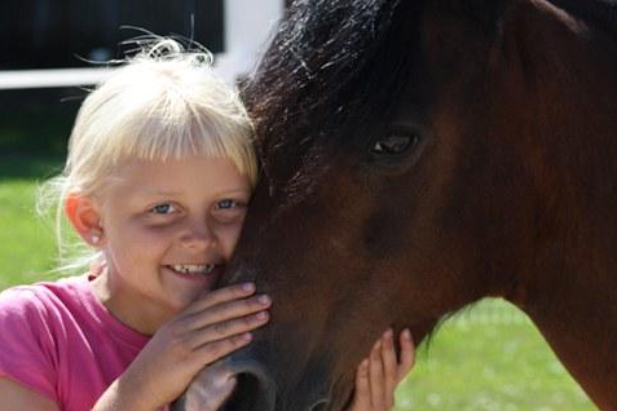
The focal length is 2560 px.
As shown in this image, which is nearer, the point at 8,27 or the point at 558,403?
the point at 558,403

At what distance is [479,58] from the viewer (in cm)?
399

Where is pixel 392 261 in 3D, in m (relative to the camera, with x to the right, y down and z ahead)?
(0.13, 0.09, 3.94)

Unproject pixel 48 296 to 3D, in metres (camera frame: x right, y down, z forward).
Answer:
(-0.43, 0.15, 4.19)

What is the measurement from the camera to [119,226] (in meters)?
4.07

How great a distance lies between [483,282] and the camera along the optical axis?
13.7 feet

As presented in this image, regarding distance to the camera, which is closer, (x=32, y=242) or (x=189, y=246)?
(x=189, y=246)

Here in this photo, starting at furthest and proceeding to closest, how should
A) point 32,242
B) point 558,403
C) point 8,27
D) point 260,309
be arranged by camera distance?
1. point 8,27
2. point 32,242
3. point 558,403
4. point 260,309

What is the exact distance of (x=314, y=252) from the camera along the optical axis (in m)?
3.87

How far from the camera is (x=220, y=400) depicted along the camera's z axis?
12.3ft

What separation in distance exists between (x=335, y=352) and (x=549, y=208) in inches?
18.2

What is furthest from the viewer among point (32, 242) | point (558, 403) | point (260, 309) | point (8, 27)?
point (8, 27)

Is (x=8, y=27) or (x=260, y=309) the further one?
(x=8, y=27)

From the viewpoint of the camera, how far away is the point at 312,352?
3.88m

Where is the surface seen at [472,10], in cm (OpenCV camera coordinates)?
(26, -30, 399)

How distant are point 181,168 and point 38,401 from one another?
428mm

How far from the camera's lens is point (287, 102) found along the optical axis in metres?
3.97

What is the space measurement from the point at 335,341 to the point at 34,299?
54 centimetres

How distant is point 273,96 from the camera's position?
4009mm

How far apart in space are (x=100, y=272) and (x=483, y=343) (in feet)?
31.0

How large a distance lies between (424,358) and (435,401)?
24.0 feet

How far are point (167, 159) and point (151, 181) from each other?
0.14 ft

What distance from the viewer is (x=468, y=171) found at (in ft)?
13.1
